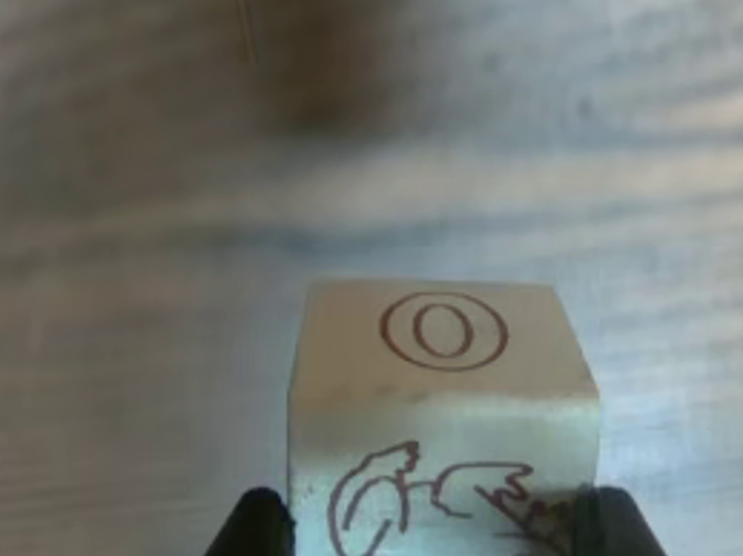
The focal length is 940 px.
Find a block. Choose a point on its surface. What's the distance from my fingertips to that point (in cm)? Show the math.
Where the fingertips would meet: pixel (409, 543), depth ≈ 9.5 cm
Block: pixel (446, 402), depth ≈ 8.9 cm
Ahead = object depth − fingertip depth = 8.9 − 9.5 = -0.6 cm
Right of the fingertips ≈ 0.4 cm
Down from the fingertips ≈ -1.6 cm
Distance = √(ahead² + right² + down²) = √((-0.6)² + 0.4² + (-1.6)²) = 1.8 cm
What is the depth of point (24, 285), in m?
0.162
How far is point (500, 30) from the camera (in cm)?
15.2
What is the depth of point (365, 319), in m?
0.103
